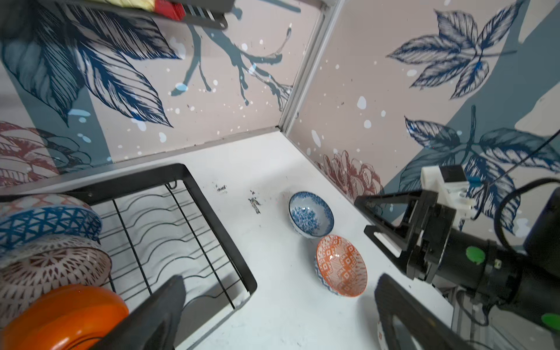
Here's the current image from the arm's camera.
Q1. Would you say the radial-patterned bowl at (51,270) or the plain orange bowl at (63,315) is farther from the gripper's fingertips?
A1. the radial-patterned bowl

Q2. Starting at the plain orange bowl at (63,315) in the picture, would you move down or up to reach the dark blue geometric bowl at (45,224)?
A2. up

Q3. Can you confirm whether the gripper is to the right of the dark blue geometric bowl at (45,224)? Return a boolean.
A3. true

